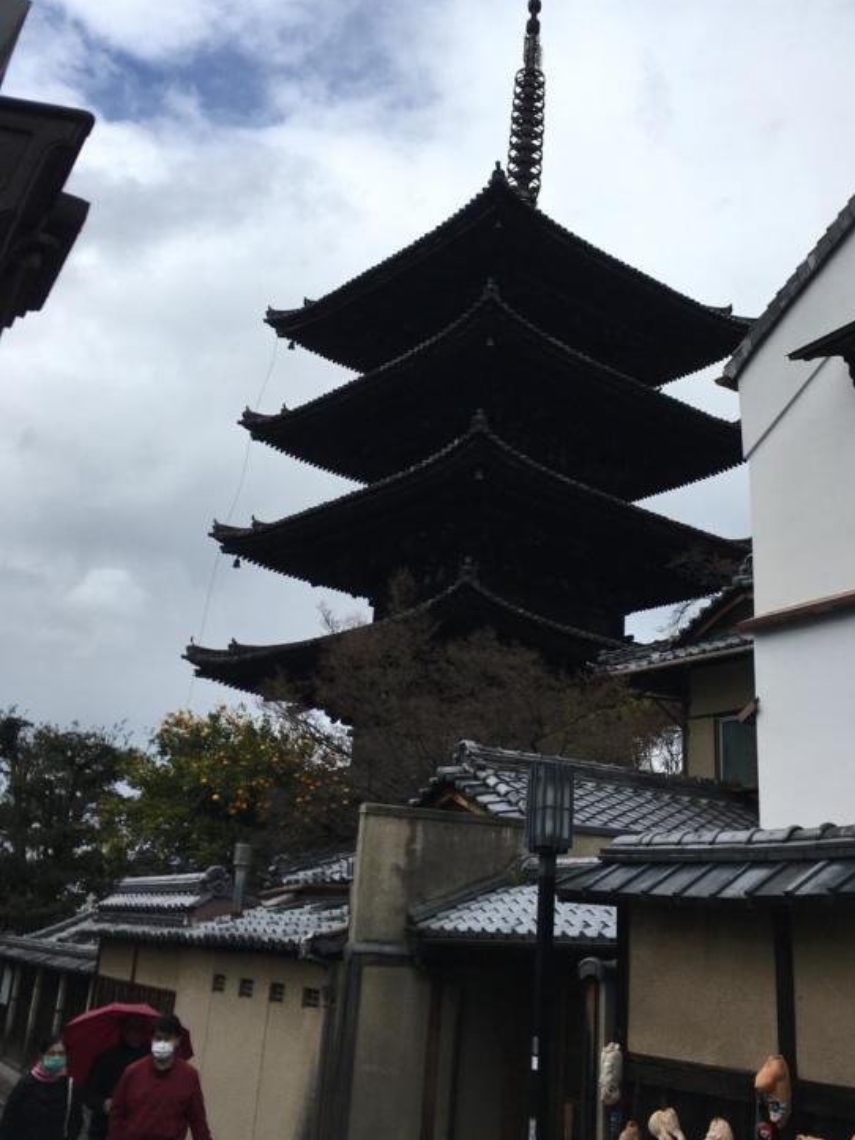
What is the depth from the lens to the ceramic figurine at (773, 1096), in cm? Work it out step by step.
Edges: (769, 1055), (780, 1128)
Physical size across the line of sight ≈ 36.3 cm
Size in pixels = √((780 - 769)² + (1128 - 1055)²) = 74 px
Focal length ≈ 1210 px
Depth = focal length × physical size / size in pixels = 1210 × 36.3 / 74 = 593.6 cm
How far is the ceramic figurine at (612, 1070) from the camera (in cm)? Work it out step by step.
Edges: (613, 1040), (609, 1107)
Physical size across the line of sight ≈ 39.1 cm
Size in pixels = √((613 - 609)² + (1107 - 1040)²) = 67 px
Depth = focal length × physical size / size in pixels = 1210 × 39.1 / 67 = 706.1 cm
